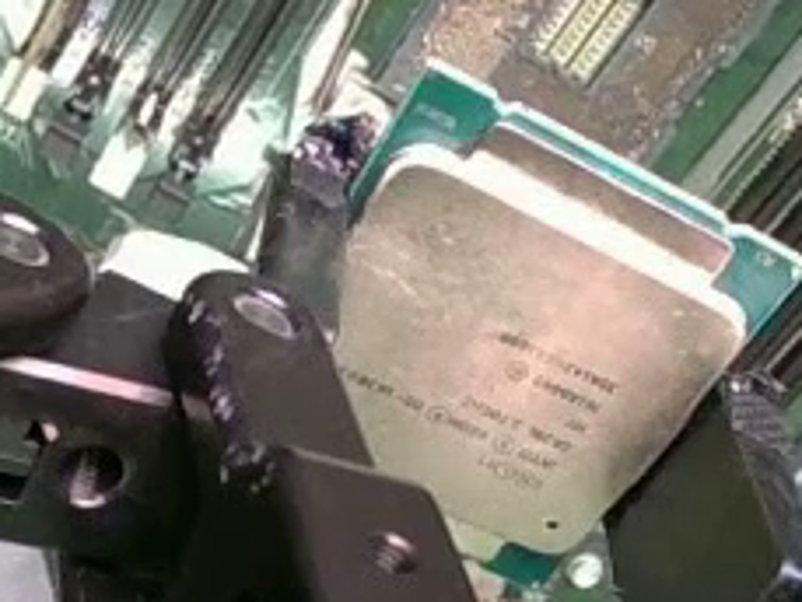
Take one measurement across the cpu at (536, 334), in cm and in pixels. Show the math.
Actual span ≈ 4.3 cm
Edges: (348, 223), (685, 423)
Apparent span = sqrt((685 - 348)^2 + (423 - 223)^2) = 392 px
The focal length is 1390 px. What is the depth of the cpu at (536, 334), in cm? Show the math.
Distance from the camera = focal length * actual span / apparent span = 1390 * 4.3 / 392 = 15.2 cm
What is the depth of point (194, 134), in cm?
25.0
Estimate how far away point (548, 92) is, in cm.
24.8
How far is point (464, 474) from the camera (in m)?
0.152
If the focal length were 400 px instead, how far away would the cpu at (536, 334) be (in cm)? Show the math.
Distance from the camera = focal length * actual span / apparent span = 400 * 4.3 / 392 = 4.4 cm
